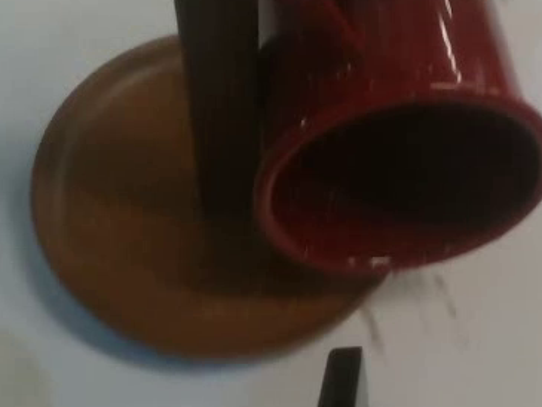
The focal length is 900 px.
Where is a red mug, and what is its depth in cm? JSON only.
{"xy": [410, 155], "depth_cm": 35.1}
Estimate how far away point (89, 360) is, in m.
0.337
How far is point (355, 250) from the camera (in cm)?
32.4
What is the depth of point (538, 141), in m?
0.278
